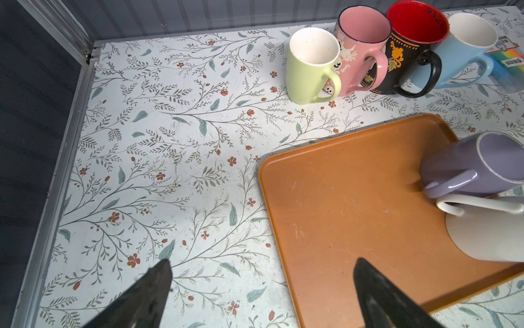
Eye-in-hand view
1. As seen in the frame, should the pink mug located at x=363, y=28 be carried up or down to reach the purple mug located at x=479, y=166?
Down.
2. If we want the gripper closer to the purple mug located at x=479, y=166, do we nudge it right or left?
Right.
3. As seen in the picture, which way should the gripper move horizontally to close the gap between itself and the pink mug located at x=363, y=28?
Right.
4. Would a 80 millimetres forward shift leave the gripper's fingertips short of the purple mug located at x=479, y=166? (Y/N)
Y.
